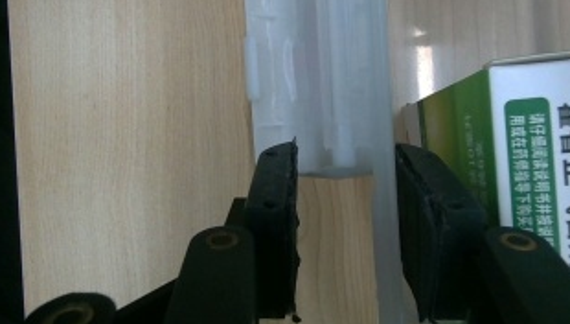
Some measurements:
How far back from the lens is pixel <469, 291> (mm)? 70 millimeters.
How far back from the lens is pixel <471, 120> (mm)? 89 millimeters.
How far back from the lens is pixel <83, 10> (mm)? 187 millimeters.
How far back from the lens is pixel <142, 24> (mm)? 184 millimeters.
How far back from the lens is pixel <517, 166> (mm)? 78 millimeters.
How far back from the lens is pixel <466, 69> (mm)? 167 millimeters.
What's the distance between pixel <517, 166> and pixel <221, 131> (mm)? 129 millimeters.
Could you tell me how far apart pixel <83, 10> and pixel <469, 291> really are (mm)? 195 millimeters.
